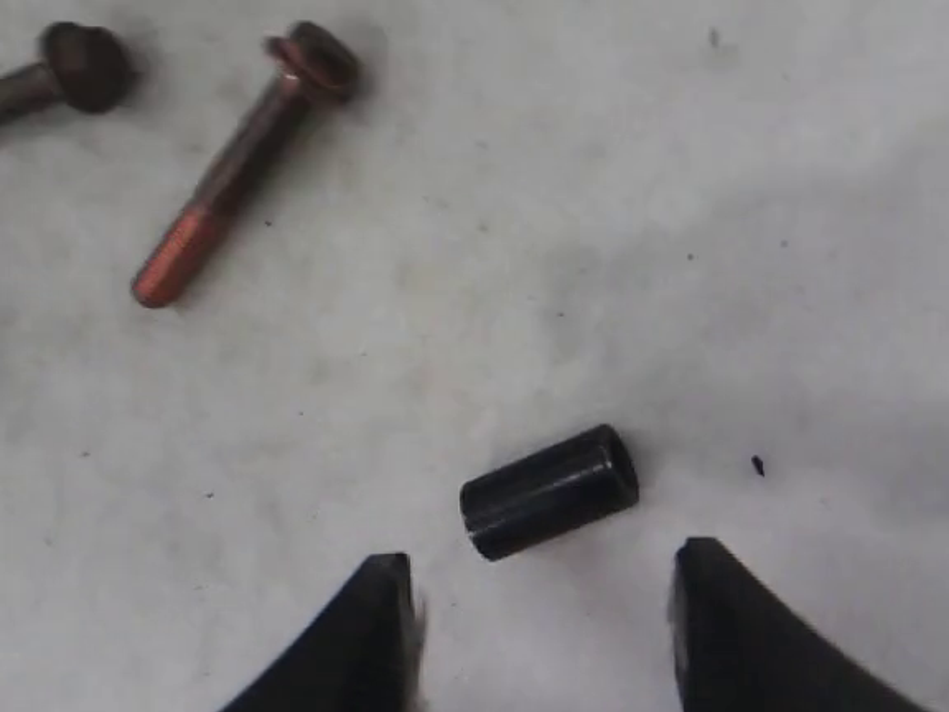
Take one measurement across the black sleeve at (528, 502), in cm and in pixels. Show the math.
Physical size ≈ 3.3 cm
Opposite edges: (467, 528), (631, 459)
Size in the image = sqrt((631 - 467)^2 + (528 - 459)^2) = 178 px
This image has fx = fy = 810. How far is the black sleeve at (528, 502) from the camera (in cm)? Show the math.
Distance = focal length * physical size / size in the image = 810 * 3.3 / 178 = 15.0 cm
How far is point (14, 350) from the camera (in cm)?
17.8
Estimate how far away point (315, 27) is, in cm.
14.8
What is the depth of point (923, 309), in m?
0.139
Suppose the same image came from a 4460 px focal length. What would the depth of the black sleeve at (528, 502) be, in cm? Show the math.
Distance = focal length * physical size / size in the image = 4460 * 3.3 / 178 = 82.7 cm
